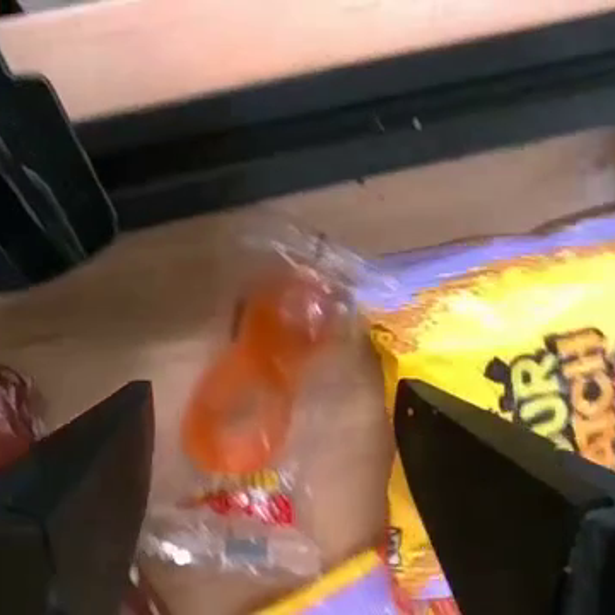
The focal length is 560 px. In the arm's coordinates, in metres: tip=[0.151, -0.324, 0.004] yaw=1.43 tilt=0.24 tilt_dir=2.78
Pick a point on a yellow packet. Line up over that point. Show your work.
Yellow packet: pixel (537, 385)
Going straight down, the gripper lands at: (277, 387)
Error right in the image ≈ 0.054 m
Error up in the image ≈ 0.002 m
Image right, in the arm's axes = (cos(yaw), sin(yaw)) = (cos(1.43), sin(1.43)) = (0.140, 0.990)
Image up, in the arm's axes = (-sin(yaw), cos(yaw)) = (-0.990, 0.140)
Move = error right × image right + error up × image up = 0.054 × (0.140, 0.990) + 0.002 × (-0.990, 0.140) = (0.006, 0.054) m
New position = tip + move = (0.151, -0.324) + (0.006, 0.054) = (0.157, -0.270) m
Length of the move = √(0.006² + 0.054²) = 0.054 m
Already lined up (within 0.02 m)? 0.054 ≥ 0.02, so no
